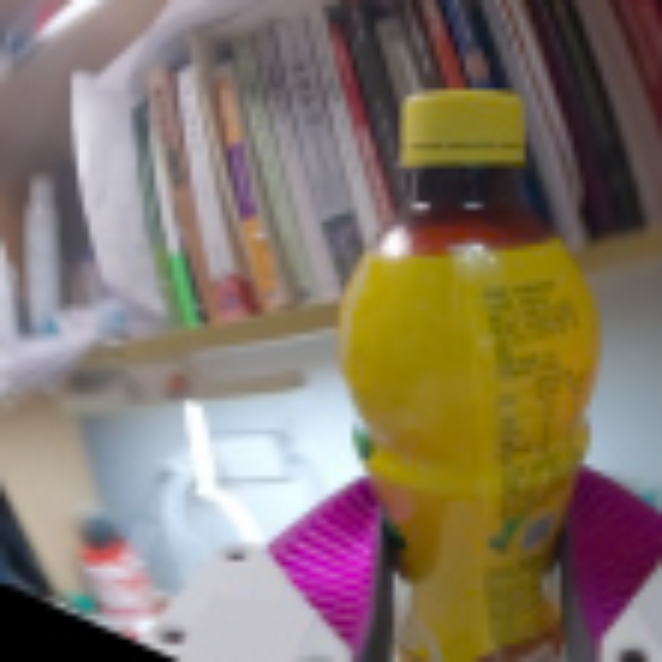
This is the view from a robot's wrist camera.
the spot at pixel (86, 181) range from camera (centimeters) ... 45.4
the pale shelf board at (205, 354) range from camera (centimeters) ... 40.8
the spot at pixel (444, 74) range from camera (centimeters) ... 34.4
the spot at pixel (426, 62) range from camera (centimeters) ... 35.4
